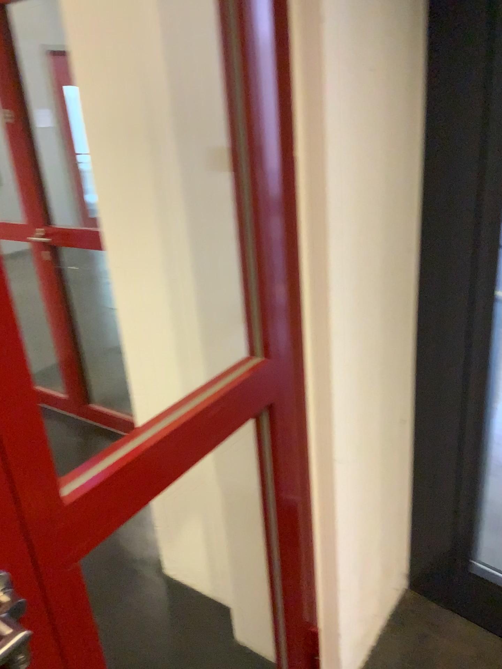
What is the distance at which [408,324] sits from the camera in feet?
4.70

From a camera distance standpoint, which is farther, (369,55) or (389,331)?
(389,331)

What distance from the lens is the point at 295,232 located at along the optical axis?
103 cm

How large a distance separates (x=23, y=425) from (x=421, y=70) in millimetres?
1091

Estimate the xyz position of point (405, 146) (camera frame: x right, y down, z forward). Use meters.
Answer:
(0.35, -0.40, 1.24)

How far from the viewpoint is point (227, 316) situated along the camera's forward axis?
4.13 feet

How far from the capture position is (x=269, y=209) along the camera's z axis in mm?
1027

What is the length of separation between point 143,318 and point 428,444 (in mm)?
890

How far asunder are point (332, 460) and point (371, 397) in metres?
0.17

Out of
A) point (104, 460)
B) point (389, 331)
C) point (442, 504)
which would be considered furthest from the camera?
point (442, 504)

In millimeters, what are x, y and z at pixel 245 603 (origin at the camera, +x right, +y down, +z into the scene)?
(-12, 819, 1647)

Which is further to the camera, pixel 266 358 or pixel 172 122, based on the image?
pixel 172 122

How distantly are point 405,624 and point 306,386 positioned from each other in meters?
1.06

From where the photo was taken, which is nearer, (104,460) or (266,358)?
(104,460)

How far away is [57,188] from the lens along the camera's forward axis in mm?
2588

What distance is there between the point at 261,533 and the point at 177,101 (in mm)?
1002

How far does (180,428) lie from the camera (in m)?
0.89

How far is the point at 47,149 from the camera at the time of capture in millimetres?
2461

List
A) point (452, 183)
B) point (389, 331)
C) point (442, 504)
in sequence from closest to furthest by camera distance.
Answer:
point (452, 183) < point (389, 331) < point (442, 504)

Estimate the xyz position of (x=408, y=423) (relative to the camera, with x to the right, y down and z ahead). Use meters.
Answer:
(0.44, 0.27, 1.56)

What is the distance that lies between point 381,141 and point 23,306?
5.48 feet

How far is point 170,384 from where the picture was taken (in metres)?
1.54

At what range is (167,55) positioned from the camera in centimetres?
114
